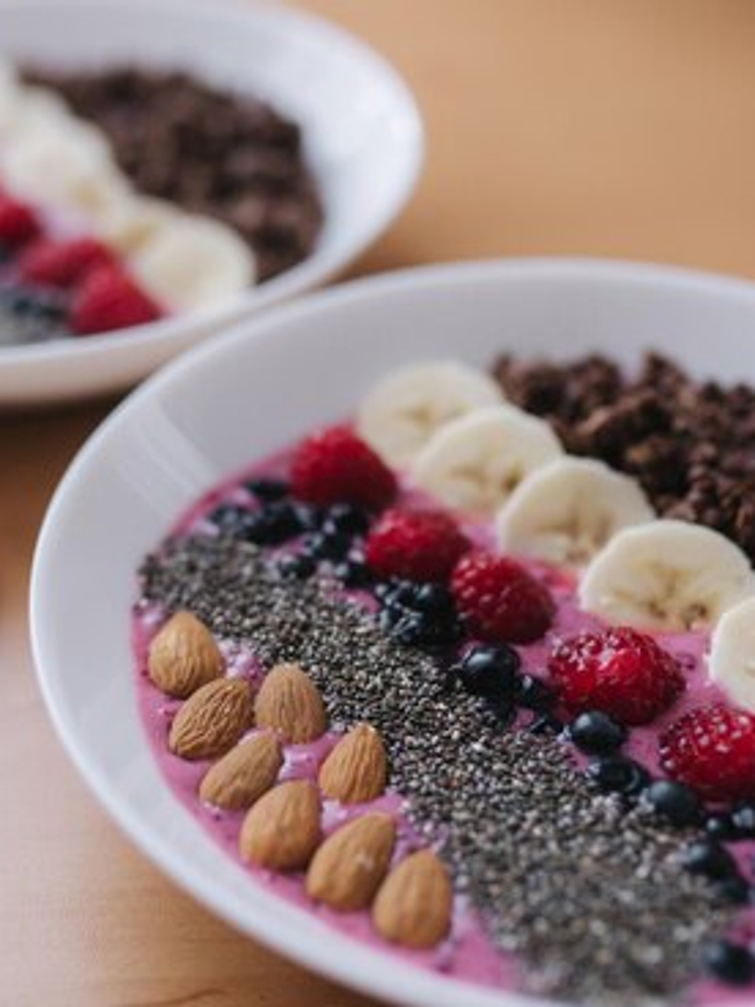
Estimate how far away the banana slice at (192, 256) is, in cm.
44.5
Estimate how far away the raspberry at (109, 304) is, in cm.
42.4
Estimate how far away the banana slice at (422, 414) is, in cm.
37.9
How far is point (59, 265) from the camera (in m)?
0.449
